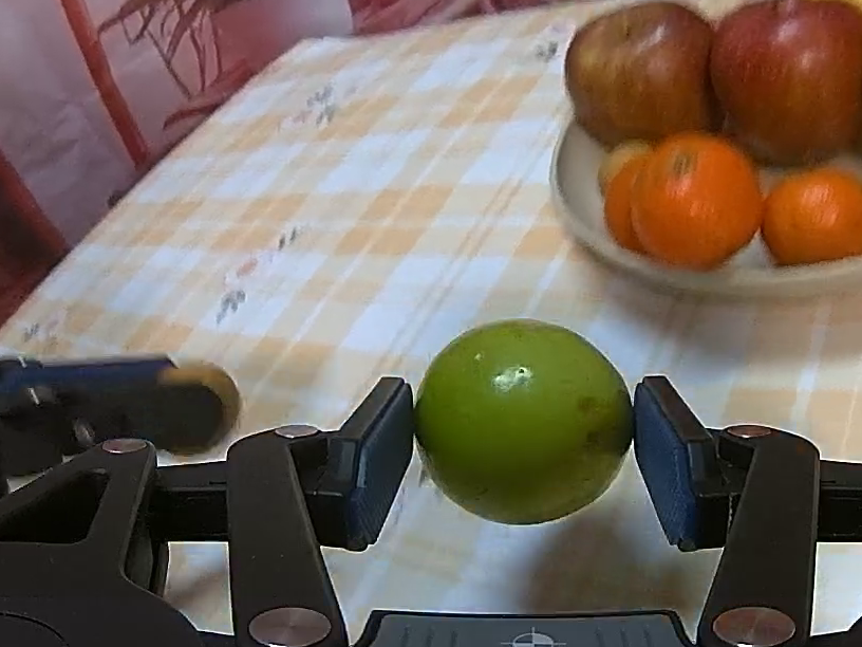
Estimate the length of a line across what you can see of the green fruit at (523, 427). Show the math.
Actual size ≈ 3.8 cm
Edges: (523, 320), (523, 522)
Apparent size = 522 − 320 = 202 px
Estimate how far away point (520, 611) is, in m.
0.185
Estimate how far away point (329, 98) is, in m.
0.551
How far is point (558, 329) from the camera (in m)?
0.147
